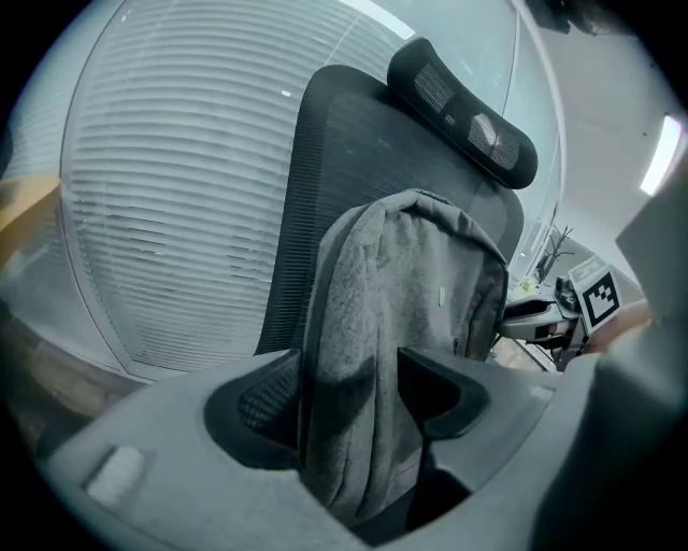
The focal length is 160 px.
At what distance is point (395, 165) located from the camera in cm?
23.6

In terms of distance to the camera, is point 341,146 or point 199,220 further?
point 199,220

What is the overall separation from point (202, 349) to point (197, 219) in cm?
30.2

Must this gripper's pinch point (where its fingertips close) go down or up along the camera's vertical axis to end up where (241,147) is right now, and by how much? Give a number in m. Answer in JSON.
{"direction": "up", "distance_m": 0.273}

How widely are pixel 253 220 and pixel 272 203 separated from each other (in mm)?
50

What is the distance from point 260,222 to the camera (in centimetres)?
29.5

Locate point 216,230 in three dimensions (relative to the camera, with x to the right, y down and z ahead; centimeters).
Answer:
(-25.4, -8.6, 26.7)

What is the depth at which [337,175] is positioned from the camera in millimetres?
209

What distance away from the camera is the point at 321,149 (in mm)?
186

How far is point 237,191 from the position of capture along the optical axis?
24.8 centimetres

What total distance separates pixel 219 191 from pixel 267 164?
0.10 meters

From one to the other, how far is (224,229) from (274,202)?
0.12 m

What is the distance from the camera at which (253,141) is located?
8.36 inches

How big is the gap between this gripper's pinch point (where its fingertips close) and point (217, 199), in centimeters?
33.9

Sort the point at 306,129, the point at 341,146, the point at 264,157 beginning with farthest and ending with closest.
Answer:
the point at 264,157
the point at 341,146
the point at 306,129

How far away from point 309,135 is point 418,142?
0.626ft

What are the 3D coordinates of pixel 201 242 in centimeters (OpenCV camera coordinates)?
(-29.1, -6.4, 26.3)

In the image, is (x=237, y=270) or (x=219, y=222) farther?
(x=237, y=270)

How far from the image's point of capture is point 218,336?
12.45 inches

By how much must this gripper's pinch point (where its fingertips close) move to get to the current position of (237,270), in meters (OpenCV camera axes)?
(-0.245, -0.062, 0.208)

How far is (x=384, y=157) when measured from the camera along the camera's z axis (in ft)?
0.73

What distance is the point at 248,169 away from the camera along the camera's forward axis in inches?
9.30

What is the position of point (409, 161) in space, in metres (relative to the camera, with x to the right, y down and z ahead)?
(0.112, -0.197, 0.240)

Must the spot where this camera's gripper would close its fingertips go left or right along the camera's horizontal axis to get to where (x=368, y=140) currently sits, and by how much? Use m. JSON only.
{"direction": "right", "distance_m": 0.026}

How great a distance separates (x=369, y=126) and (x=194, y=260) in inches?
16.13

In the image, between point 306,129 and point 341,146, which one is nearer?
point 306,129

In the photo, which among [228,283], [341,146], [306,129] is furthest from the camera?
[228,283]
